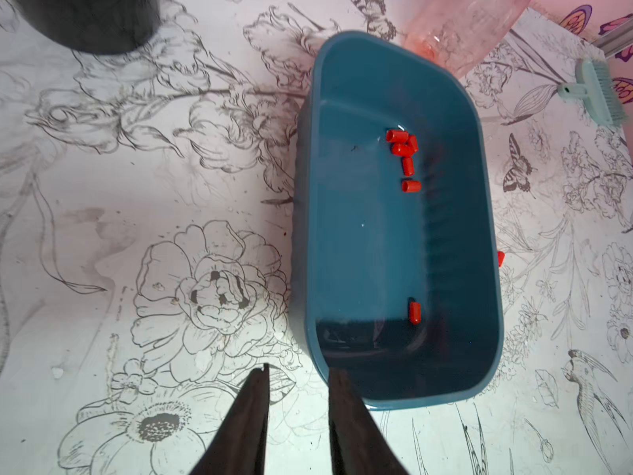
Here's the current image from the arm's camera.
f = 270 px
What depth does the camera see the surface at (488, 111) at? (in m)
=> The depth is 0.369 m.
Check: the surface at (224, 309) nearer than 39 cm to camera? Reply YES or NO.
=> YES
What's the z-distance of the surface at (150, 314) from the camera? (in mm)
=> Around 168 mm.
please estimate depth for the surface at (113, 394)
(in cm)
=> Roughly 15.4 cm.
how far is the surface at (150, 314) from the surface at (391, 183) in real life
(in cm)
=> That's roughly 23.2 cm.
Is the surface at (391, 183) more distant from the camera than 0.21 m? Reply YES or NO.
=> YES
